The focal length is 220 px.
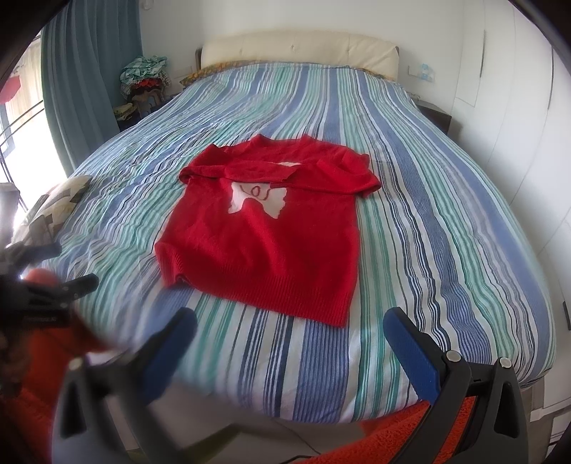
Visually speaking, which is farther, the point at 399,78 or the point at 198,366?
the point at 399,78

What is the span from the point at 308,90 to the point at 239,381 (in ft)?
4.789

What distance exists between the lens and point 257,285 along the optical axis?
0.883 ft

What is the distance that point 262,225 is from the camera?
32.7 cm

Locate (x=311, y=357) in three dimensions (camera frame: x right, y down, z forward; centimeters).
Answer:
(2.4, 11.8, 21.0)

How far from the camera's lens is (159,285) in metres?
0.273

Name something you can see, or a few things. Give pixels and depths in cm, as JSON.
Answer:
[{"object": "bed", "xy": [446, 232], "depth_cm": 34.9}, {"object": "small red knitted sweater", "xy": [264, 232], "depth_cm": 31.9}]

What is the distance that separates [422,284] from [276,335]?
0.734ft

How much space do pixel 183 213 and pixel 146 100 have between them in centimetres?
221.4

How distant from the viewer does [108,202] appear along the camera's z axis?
45.4 cm

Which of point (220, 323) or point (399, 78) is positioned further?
point (399, 78)

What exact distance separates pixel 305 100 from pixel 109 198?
1.058 meters

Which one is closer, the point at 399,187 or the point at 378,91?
the point at 399,187

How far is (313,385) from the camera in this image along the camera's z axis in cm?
19.0

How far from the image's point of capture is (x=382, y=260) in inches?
12.41

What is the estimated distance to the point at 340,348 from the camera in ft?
0.716

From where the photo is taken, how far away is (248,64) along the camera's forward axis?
50.14 inches

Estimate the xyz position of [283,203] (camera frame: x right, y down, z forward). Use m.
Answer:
(-0.009, -0.075, 0.398)
